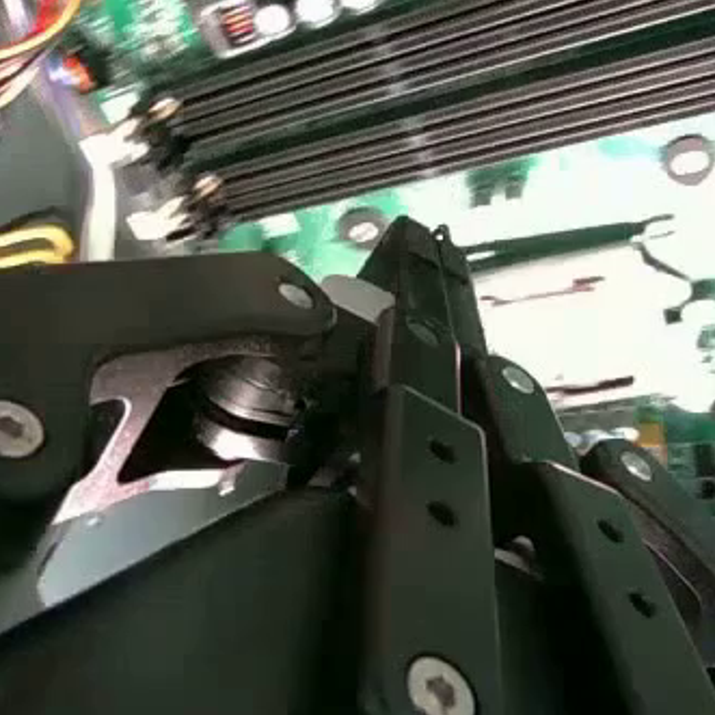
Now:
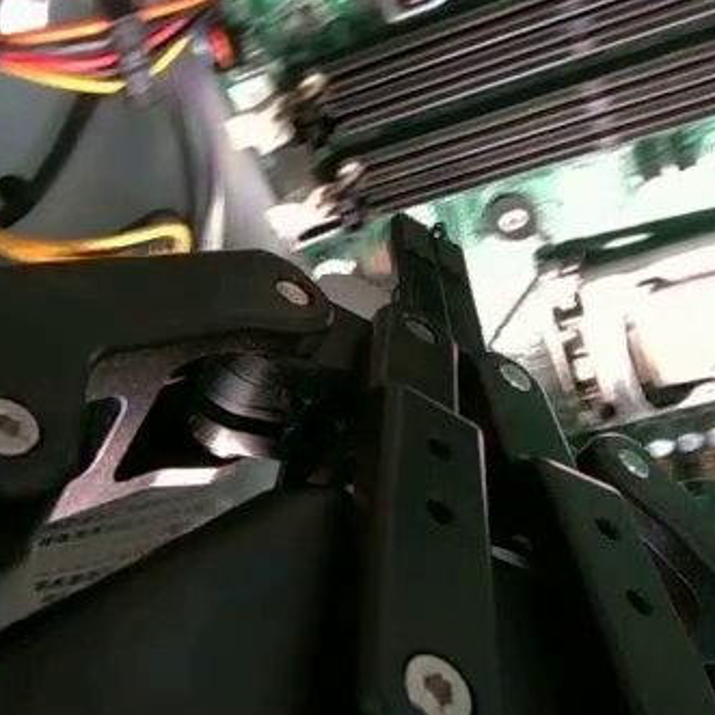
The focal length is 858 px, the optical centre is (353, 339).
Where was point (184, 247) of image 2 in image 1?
[61, 249]
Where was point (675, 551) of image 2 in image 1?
on the gripper
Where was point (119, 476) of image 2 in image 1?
on the gripper
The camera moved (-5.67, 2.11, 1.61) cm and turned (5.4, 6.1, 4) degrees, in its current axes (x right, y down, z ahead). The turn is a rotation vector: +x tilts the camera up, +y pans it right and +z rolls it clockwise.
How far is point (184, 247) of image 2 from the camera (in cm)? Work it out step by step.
Match in image 1: (61, 249)
Lens distortion: small
Corrected for the turn = (61, 249) rotated by (-5.4, -6.1, -4) degrees = (-47, 353)
Shift in x = -47 - 184 = -231 px
Pixels from centre = -47 - 353 = -400 px
Depth = (focal length * move right - pixels from centre * move ahead) / shift = (858 * (-5.67) - (-400) * 1.61) / (-231) = (-4864.86 - (-644)) / (-231) = -4220.86 / (-231) = 18.3 cm
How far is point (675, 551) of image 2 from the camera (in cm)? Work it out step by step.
Match in image 1: it moves with the camera, so can't triangulate
Depth ≈ 11.0 cm
